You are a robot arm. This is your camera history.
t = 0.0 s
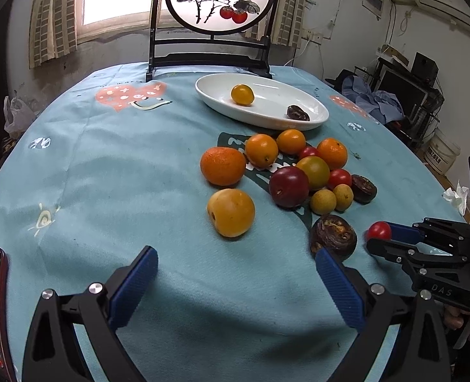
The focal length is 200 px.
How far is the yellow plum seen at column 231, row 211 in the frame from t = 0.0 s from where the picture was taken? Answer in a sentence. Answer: I'd estimate 14.3 cm.
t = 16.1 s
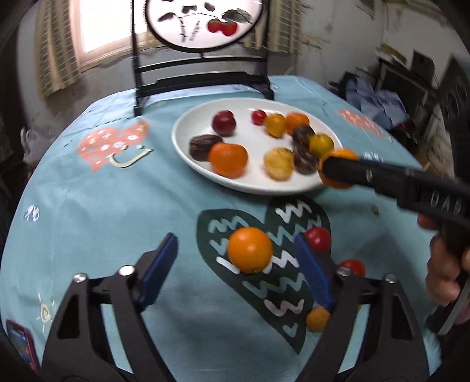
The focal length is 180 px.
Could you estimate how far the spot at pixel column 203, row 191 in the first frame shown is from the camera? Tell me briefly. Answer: Somewhere near 18.9 cm.
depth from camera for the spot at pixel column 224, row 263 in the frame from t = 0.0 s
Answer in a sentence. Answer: It's 14.2 cm away.
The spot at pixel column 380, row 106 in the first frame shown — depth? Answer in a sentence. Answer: That's 89.2 cm.
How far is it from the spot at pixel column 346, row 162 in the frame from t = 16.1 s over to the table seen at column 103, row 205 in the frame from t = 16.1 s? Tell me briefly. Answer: Straight line: 25.3 cm.
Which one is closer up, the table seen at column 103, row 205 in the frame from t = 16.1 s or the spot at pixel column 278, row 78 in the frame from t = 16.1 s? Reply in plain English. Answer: Going with the table seen at column 103, row 205 in the frame from t = 16.1 s.
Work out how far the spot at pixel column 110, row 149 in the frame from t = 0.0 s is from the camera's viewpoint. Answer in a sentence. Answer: It's roughly 20.8 cm from the lens.
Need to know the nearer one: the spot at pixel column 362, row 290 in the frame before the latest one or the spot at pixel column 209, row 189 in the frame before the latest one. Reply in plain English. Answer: The spot at pixel column 362, row 290 in the frame before the latest one, I think.
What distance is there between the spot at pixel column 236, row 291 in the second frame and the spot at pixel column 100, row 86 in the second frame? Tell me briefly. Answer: 122.9 cm or so.
